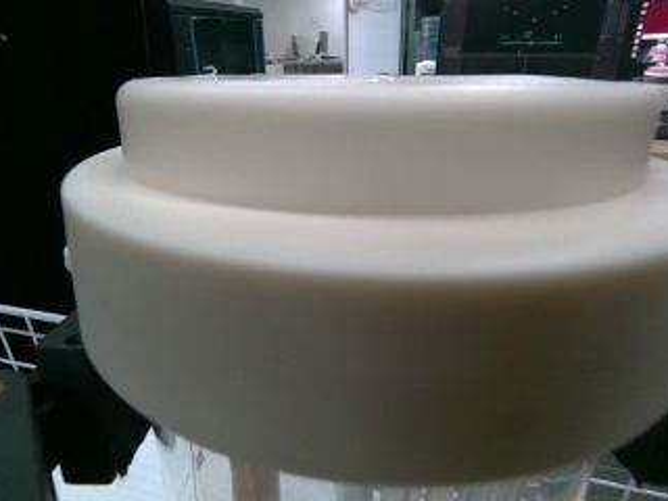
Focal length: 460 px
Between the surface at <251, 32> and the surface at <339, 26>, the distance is 270 cm.
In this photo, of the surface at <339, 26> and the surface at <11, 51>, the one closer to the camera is the surface at <11, 51>.
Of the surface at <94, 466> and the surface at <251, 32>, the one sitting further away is the surface at <251, 32>.
